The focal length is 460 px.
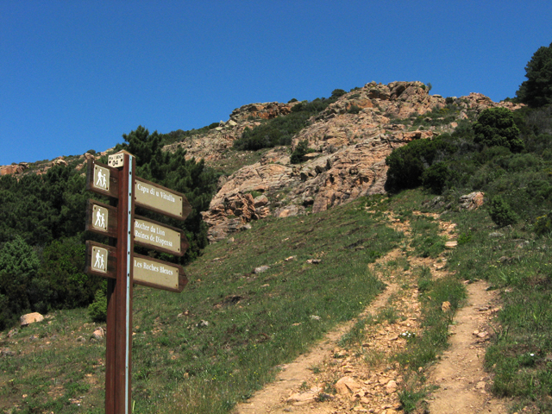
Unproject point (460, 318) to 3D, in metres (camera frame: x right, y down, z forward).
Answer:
(3.79, 2.30, 9.41)

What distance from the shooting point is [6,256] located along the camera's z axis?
21.7 m

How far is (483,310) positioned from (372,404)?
4095 millimetres

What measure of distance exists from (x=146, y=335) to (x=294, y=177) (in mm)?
21569

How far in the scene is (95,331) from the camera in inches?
605

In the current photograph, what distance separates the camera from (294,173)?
34125mm

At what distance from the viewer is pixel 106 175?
4176mm

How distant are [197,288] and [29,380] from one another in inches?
343

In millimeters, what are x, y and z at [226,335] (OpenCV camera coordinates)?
(-1277, 3297, 11750)

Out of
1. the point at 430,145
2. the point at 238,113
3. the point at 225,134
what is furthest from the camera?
the point at 238,113

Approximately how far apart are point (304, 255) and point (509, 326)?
455 inches

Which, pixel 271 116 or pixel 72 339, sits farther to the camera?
pixel 271 116

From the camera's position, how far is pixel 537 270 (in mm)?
10445

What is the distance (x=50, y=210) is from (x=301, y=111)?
1808 inches

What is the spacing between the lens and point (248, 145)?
2124 inches

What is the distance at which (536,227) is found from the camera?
47.0ft

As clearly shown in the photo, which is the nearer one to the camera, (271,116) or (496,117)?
(496,117)

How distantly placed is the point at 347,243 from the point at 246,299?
606cm

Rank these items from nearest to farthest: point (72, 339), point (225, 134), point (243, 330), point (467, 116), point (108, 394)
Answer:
point (108, 394) → point (243, 330) → point (72, 339) → point (467, 116) → point (225, 134)

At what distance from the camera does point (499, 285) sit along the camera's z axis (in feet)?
35.1

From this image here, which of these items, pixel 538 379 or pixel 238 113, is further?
pixel 238 113

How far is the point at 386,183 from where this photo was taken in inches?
1078

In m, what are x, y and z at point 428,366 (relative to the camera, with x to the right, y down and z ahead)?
(2.49, 2.61, 7.46)
